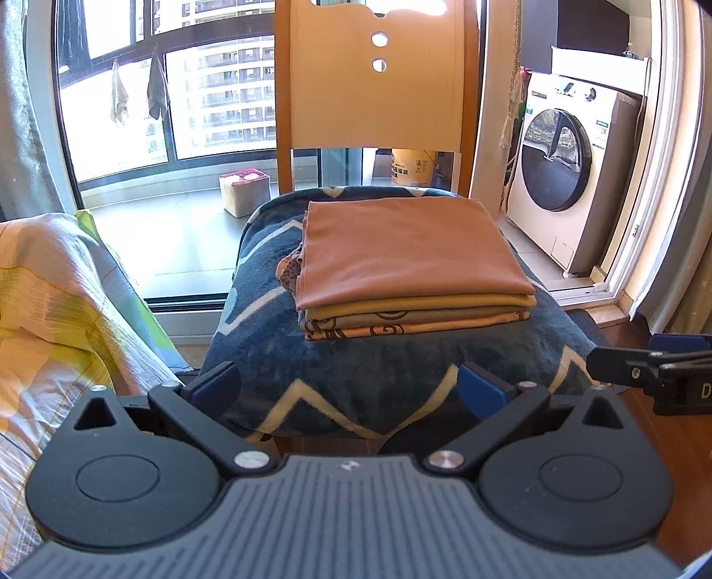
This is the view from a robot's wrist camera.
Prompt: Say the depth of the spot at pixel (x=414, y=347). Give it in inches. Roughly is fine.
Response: 13 in.

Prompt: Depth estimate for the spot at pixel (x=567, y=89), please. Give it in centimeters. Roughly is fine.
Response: 103 cm.

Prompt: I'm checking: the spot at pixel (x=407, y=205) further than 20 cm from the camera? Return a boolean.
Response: True

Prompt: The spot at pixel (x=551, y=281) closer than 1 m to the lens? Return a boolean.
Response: False

